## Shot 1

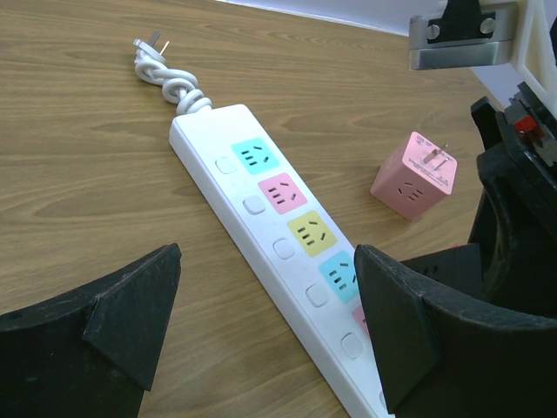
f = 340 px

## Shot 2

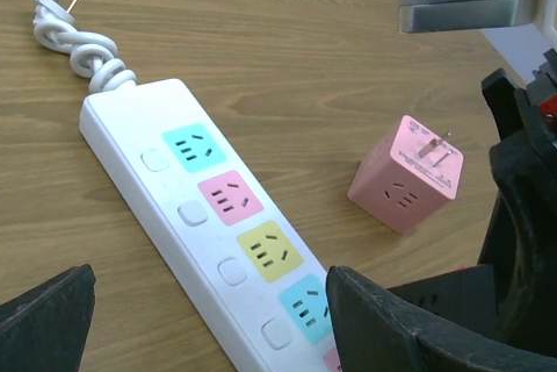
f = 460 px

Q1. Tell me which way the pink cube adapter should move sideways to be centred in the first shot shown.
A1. Left.

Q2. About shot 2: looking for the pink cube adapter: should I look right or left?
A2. Right.

